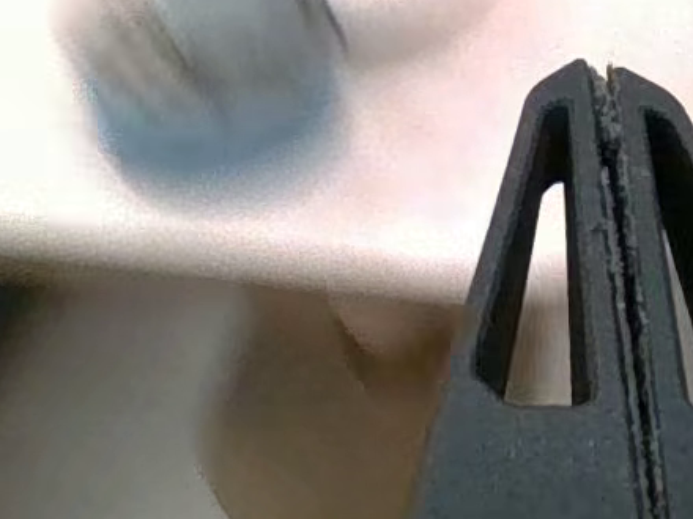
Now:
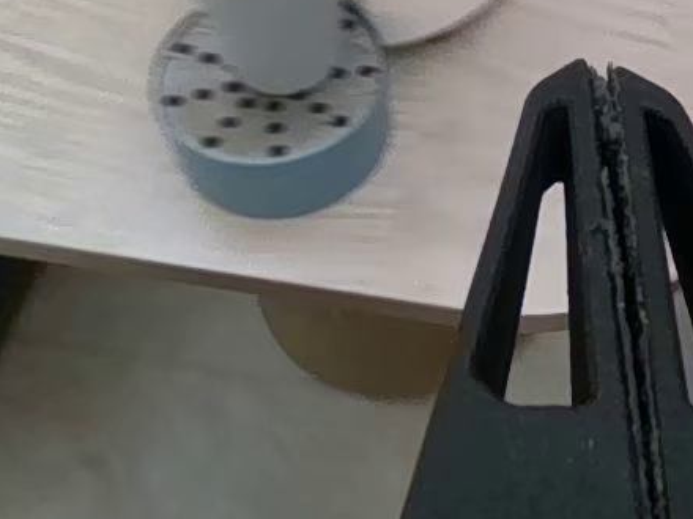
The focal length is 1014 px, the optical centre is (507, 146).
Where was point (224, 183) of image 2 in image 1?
[155, 158]
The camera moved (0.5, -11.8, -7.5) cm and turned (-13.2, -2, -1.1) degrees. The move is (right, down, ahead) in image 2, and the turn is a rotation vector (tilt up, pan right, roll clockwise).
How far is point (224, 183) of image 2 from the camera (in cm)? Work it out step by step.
Match in image 1: (155, 158)
Lens distortion: small
Without the rotation = (155, 158) rotated by (13.2, 2, 1.1) degrees = (188, -85)
Parallax in y = -85 - 183 = -268 px
Pixels from centre = -85 - 146 = -231 px
Depth = (focal length · move down - pixels from centre · move ahead) / parallax = (1014 · (-11.8) - (-231) · (-7.5)) / (-268) = (-11965.2 - 1732.5) / (-268) = -13697.7 / (-268) = 51.1 cm
